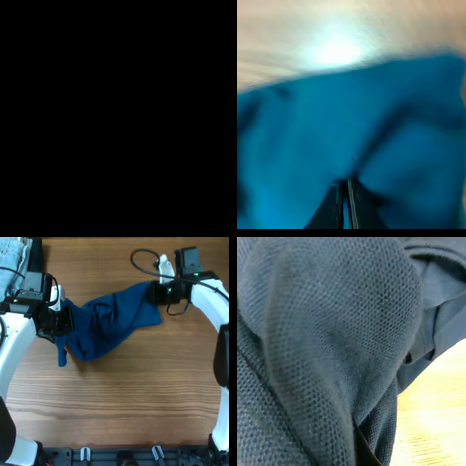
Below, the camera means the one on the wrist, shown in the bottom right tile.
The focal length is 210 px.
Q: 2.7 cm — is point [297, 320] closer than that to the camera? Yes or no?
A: No.
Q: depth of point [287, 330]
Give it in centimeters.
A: Roughly 6.5 cm.
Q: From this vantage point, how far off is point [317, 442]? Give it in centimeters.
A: Its depth is about 6.3 cm.
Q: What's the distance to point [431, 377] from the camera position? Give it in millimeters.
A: About 273 mm from the camera.
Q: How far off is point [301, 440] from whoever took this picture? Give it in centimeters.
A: I'd say 6.3 cm.
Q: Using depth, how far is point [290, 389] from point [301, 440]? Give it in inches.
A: Straight line: 0.6 in.
